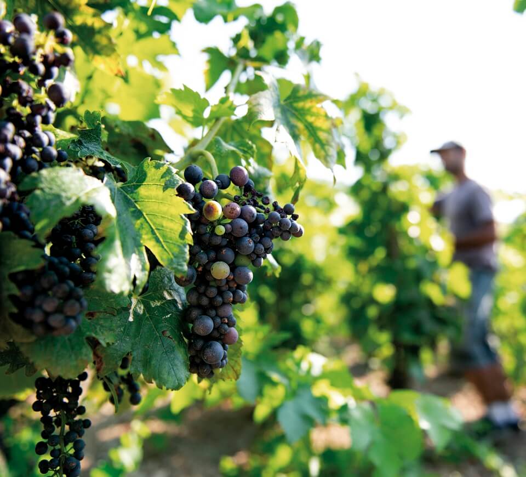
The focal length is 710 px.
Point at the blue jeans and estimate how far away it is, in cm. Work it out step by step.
Pixel: (479, 321)
Edge pixels: (475, 367), (482, 268)
Span in pixels = sqrt((482 - 475)^2 + (367 - 268)^2) = 99 px
Physical span: about 61.0 cm
Distance = focal length * physical span / span in pixels = 710 * 61.0 / 99 = 437.5 cm
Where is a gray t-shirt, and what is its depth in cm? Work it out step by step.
Pixel: (468, 220)
Edge pixels: (460, 183), (481, 266)
Span in pixels = sqrt((481 - 460)^2 + (266 - 183)^2) = 86 px
Physical span: about 53.4 cm
Distance = focal length * physical span / span in pixels = 710 * 53.4 / 86 = 440.9 cm
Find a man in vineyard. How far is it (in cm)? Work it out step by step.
Pixel: (481, 279)
Edge pixels: (455, 143), (497, 426)
Span in pixels = sqrt((497 - 455)^2 + (426 - 143)^2) = 286 px
Physical span: about 176.5 cm
Distance = focal length * physical span / span in pixels = 710 * 176.5 / 286 = 438.2 cm
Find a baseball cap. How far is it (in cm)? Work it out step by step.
Pixel: (448, 146)
Edge pixels: (429, 151), (461, 144)
Span in pixels = sqrt((461 - 429)^2 + (151 - 144)^2) = 33 px
Physical span: about 21.0 cm
Distance = focal length * physical span / span in pixels = 710 * 21.0 / 33 = 451.8 cm
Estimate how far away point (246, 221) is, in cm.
211.7
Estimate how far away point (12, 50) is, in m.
1.994
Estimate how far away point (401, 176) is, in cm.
439.4
